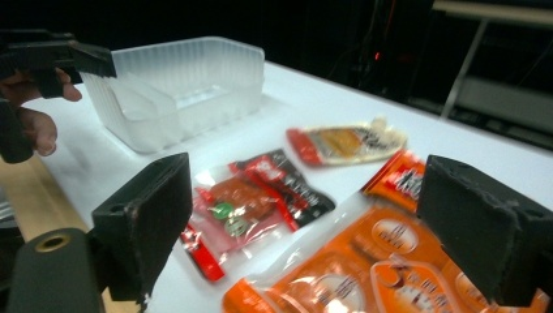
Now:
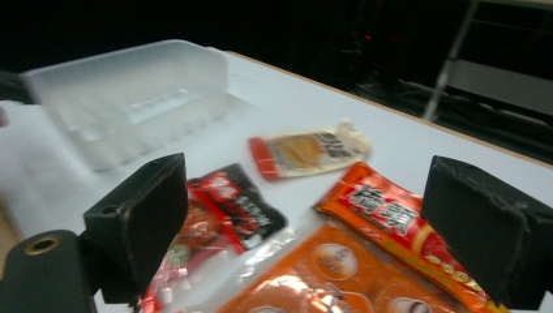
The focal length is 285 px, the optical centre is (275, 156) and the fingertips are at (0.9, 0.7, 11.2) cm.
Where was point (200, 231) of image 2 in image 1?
[254, 206]
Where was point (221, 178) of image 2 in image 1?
[266, 161]
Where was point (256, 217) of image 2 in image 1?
[305, 197]
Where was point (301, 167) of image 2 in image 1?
[342, 156]
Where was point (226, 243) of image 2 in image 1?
[280, 219]
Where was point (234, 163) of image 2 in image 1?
[278, 149]
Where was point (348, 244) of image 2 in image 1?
[404, 221]
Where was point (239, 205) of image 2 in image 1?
[287, 186]
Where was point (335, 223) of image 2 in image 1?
[386, 204]
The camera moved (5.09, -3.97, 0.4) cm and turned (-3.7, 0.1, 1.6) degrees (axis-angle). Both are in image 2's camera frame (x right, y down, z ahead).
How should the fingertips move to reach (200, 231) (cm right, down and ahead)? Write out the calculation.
Same point in image 1: (254, 206)
Lens distortion: small
Without the rotation = (254, 206) rotated by (3.7, -0.1, -1.6) degrees = (255, 188)
Disparity in x = 255 - 200 = 55 px
Pixels from centre = 255 - 275 = -20 px
Depth = (focal length * move right - pixels from centre * move ahead) / disparity = (285 * 5.09 - (-20) * 0.4) / 55 = (1450.65 - (-8)) / 55 = 1458.65 / 55 = 26.5 cm
Right of the camera ~ -7.1 cm
Down from the camera ~ 7.1 cm
Offset = (right, down, depth) - fingertips = (-7.1, 7.1, 26.5) - (0.9, 0.7, 11.2) = (-8.0, 6.4, 15.3) cm
Between the fingers? no
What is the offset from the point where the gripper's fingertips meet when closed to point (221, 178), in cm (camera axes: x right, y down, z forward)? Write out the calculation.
Same point in image 1: (266, 161)
Lens distortion: small
Without the rotation = (266, 161) rotated by (3.7, -0.1, -1.6) degrees = (265, 143)
Disparity in x = 265 - 221 = 44 px
Pixels from centre = 265 - 275 = -10 px
Depth = (focal length * move right - pixels from centre * move ahead) / disparity = (285 * 5.09 - (-10) * 0.4) / 44 = (1450.65 - (-4)) / 44 = 1454.65 / 44 = 33.1 cm
Right of the camera ~ -6.4 cm
Down from the camera ~ 2.6 cm
Offset = (right, down, depth) - fingertips = (-6.4, 2.6, 33.1) - (0.9, 0.7, 11.2) = (-7.3, 1.9, 21.9) cm
Between the fingers? no
